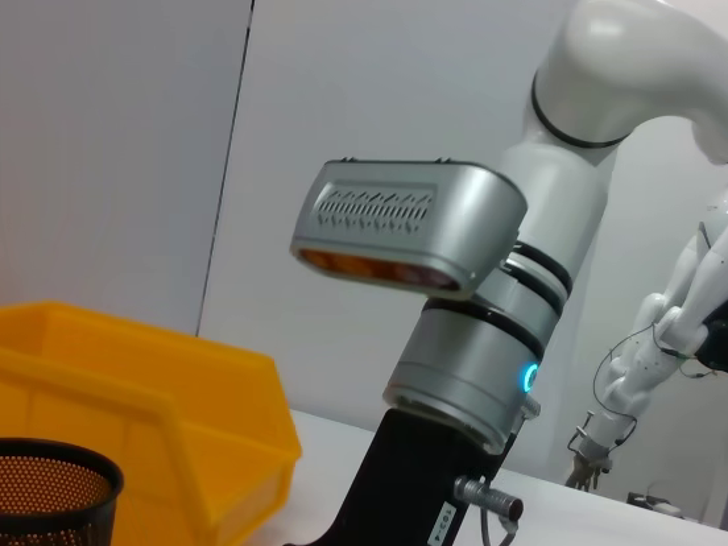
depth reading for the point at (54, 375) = 45cm
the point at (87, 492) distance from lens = 38cm
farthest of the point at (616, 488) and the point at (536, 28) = The point at (616, 488)
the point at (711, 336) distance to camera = 193cm
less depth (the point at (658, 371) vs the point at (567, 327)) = The point at (567, 327)
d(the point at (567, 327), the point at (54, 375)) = 52cm
